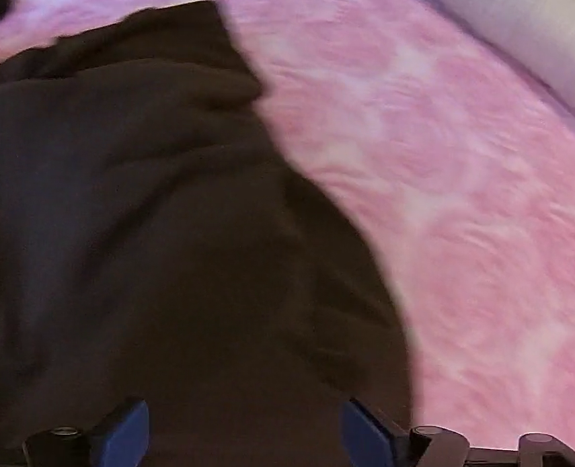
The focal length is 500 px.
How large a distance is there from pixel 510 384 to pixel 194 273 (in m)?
0.24

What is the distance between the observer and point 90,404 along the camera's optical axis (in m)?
0.23

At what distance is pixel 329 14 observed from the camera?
0.51 m

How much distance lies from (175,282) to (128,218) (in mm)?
42

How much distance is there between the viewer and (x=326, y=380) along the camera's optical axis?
0.862ft

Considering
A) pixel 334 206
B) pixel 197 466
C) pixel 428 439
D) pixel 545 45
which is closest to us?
pixel 428 439

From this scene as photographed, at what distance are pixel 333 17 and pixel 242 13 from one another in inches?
3.97

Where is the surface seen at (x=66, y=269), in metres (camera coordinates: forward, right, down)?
(0.248, -0.116, 0.018)

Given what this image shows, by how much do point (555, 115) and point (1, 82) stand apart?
0.56m

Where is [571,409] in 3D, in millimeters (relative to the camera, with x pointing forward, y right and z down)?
(325, 222, 127)

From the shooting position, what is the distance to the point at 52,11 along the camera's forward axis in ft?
1.39

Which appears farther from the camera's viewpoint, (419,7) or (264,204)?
(419,7)

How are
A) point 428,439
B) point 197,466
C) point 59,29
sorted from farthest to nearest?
1. point 59,29
2. point 197,466
3. point 428,439

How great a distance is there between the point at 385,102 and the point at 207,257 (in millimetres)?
279

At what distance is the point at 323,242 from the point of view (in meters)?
0.32

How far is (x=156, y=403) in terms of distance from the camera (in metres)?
0.23

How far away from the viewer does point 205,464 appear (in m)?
0.23

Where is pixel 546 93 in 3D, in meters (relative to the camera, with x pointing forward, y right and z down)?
(0.545, 0.320, -0.178)

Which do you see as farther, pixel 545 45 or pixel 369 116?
pixel 545 45

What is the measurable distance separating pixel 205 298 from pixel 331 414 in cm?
9.1

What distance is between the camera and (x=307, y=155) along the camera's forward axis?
38.7 cm

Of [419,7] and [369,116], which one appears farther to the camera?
[419,7]

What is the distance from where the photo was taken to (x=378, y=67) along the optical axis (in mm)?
483
